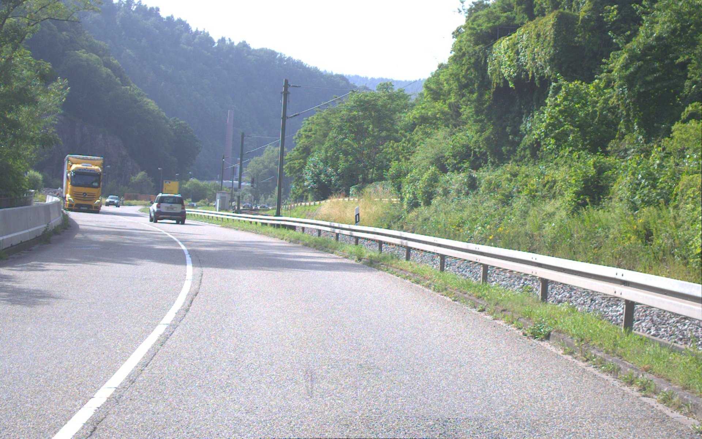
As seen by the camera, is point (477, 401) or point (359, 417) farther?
point (477, 401)

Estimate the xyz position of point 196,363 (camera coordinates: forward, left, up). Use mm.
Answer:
(11490, 1399, -1355)

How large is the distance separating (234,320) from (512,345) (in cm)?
399

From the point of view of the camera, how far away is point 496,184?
49544 mm

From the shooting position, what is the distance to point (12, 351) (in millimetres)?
12187

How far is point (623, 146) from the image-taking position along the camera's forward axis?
4157cm

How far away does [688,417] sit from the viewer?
8.99 metres

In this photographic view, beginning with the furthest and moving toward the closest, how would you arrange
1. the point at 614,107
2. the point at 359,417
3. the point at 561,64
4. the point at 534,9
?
1. the point at 534,9
2. the point at 561,64
3. the point at 614,107
4. the point at 359,417

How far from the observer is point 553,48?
168 feet

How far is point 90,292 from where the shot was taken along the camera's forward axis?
763 inches

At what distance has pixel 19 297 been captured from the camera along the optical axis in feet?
59.2

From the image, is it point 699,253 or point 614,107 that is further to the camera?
point 614,107

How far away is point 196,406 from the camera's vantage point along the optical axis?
9.13 metres

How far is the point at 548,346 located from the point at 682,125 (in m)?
27.0

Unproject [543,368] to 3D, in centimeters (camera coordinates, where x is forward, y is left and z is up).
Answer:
(1155, -179, -141)

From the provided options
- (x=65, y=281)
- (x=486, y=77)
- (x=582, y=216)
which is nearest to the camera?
(x=65, y=281)

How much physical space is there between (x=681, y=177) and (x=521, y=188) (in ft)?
49.1

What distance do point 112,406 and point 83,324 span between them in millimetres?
5802

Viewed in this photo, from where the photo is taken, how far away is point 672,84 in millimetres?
39095

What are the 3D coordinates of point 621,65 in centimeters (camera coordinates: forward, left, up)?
(4106, -894, 487)

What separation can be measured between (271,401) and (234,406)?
32 cm

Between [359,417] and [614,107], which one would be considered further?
[614,107]

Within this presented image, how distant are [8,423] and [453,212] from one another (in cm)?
4627
